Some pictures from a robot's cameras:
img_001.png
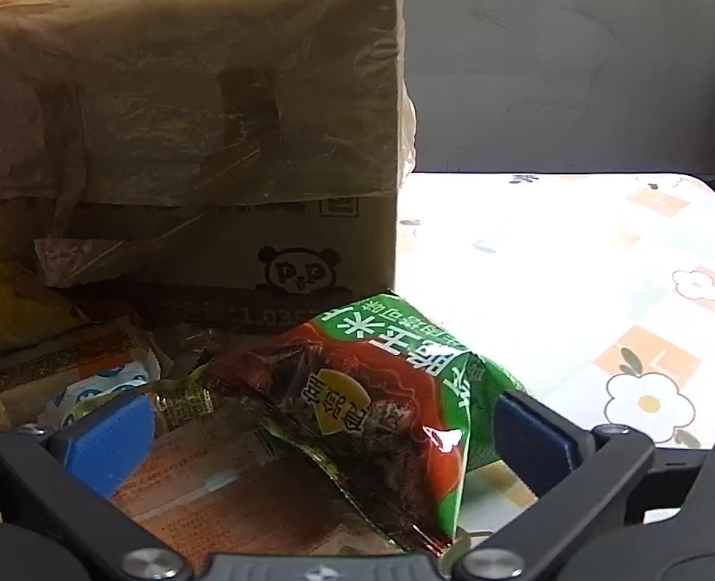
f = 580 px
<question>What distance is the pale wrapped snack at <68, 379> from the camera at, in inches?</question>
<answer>approx. 11.5 in</answer>
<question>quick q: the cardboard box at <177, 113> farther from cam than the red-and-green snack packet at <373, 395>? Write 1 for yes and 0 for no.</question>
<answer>1</answer>
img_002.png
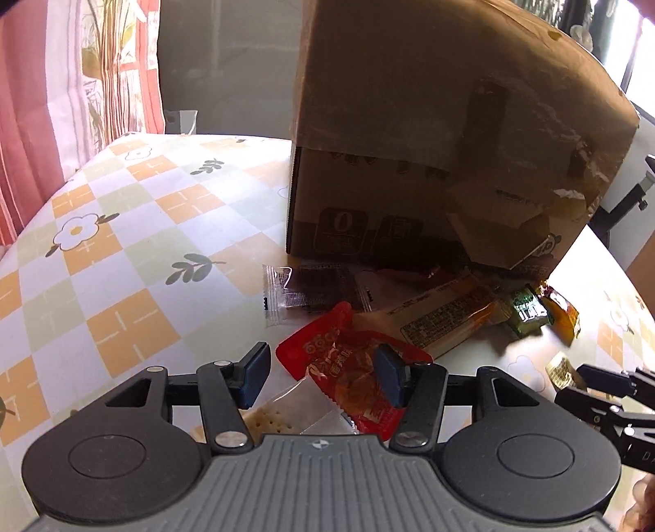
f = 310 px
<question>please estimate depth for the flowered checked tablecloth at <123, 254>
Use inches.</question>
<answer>approx. 8.6 in</answer>
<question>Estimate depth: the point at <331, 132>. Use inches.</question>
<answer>approx. 6.6 in</answer>
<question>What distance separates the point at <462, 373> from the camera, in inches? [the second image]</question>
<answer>approx. 7.6 in</answer>
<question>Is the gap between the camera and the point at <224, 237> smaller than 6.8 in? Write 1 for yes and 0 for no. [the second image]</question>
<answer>0</answer>
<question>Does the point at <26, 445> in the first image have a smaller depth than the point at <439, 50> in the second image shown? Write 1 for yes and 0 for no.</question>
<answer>1</answer>
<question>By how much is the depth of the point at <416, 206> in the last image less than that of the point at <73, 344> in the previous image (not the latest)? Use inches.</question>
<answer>4.1 in</answer>
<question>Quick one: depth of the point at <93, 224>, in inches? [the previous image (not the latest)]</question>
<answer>approx. 12.1 in</answer>
